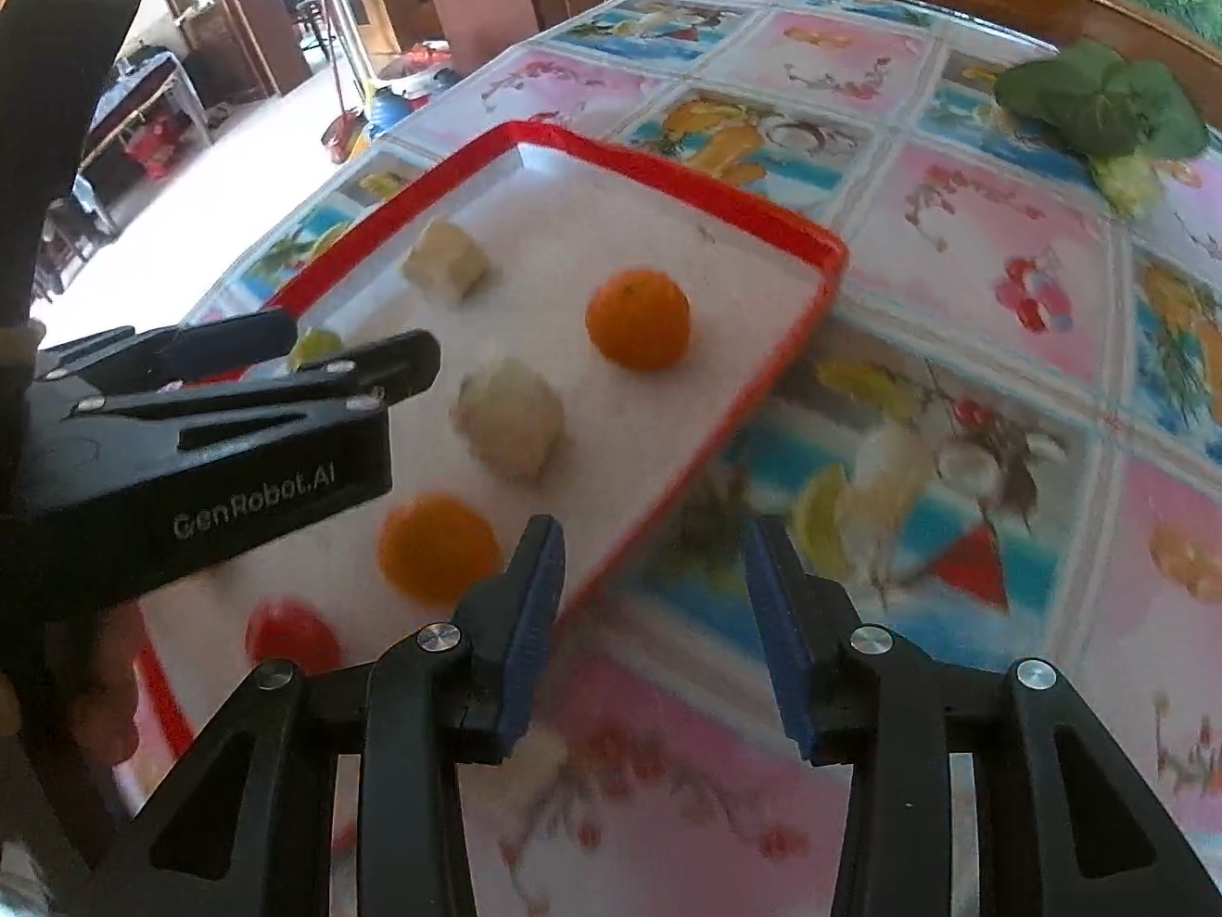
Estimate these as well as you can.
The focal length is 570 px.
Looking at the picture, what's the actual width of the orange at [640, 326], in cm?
Roughly 3.5 cm.

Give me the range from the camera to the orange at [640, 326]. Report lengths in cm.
Somewhere near 18.6 cm.

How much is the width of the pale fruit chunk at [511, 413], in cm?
Roughly 3.3 cm.

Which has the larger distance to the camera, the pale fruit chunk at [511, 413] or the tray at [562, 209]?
The more distant is the tray.

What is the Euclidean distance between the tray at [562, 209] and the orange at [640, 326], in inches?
Around 4.3 in.

